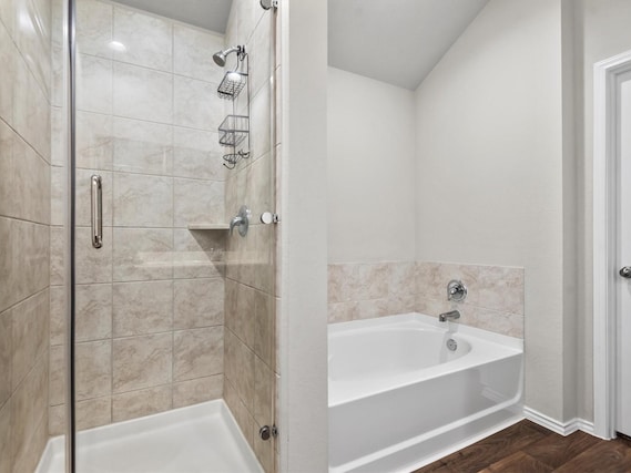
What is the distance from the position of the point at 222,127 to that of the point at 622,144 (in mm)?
2071

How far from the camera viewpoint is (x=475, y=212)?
2338 millimetres

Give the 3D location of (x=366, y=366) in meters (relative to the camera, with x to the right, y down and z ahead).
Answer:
(0.36, 0.91, 2.36)

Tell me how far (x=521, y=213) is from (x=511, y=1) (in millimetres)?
1320

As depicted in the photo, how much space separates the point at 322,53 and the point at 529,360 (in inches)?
79.2

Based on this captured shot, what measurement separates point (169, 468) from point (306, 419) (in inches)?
27.9

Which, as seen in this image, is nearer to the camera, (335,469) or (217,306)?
(335,469)

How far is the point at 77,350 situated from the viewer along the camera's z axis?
4.61 ft

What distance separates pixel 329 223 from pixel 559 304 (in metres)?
1.44

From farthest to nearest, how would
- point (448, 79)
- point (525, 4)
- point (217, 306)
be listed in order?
1. point (448, 79)
2. point (525, 4)
3. point (217, 306)

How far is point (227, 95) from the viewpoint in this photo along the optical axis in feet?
5.33

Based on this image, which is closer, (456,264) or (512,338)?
(512,338)

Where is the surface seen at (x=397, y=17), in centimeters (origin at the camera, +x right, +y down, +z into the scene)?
(56, -149, 228)

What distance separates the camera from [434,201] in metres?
2.65

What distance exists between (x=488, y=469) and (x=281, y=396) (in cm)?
107

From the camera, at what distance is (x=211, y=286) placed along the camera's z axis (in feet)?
5.61

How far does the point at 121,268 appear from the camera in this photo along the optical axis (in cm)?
155

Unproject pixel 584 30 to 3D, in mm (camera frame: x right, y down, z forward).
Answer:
(1483, -1137, 1872)

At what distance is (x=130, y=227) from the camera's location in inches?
60.9

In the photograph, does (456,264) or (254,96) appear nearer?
(254,96)

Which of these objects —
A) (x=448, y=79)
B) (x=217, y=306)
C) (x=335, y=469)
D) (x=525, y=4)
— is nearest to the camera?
(x=335, y=469)

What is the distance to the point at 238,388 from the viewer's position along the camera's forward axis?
5.22 ft

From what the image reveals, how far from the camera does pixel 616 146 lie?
1.79 meters
